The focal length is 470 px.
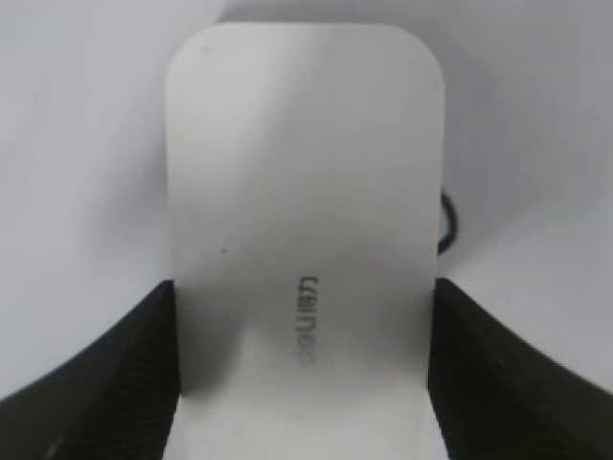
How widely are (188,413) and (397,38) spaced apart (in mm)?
96

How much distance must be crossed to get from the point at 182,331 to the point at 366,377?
0.044 metres

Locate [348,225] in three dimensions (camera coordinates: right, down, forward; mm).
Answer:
(9, 3, 104)

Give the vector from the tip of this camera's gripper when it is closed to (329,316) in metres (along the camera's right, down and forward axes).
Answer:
(0.006, -0.002, -0.014)

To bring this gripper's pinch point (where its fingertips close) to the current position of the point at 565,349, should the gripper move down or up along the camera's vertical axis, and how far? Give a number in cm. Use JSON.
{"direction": "down", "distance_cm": 2.2}

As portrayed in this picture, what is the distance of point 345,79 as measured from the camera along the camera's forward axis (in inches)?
3.90

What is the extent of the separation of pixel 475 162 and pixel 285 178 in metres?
0.077

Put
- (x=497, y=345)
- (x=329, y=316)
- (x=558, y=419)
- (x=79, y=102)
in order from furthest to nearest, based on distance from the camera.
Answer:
(x=79, y=102)
(x=329, y=316)
(x=497, y=345)
(x=558, y=419)

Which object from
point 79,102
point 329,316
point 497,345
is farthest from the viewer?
point 79,102

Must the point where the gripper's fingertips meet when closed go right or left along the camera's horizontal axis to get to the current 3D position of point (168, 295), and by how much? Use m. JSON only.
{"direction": "left", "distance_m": 0.030}

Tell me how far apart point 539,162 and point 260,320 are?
104 millimetres

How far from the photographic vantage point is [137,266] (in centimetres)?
15.9

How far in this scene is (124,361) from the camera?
81 millimetres

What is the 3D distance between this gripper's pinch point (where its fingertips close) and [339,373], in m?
0.019

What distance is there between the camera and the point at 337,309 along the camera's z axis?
0.107m

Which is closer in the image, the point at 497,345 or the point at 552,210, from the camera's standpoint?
the point at 497,345

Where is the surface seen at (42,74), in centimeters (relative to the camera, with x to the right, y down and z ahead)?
(-8.2, -4.3, 14.6)

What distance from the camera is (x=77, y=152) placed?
0.151 m

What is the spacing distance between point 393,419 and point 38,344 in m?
0.128

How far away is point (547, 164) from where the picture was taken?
15.1 cm

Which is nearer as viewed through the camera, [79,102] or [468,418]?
[468,418]

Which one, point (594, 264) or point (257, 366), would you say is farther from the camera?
point (594, 264)

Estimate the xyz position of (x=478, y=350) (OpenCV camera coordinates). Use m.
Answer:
(0.031, 0.025, 0.086)

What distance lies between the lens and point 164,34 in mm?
141

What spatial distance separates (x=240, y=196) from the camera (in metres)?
0.102

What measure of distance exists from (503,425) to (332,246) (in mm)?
47

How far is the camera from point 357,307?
107mm
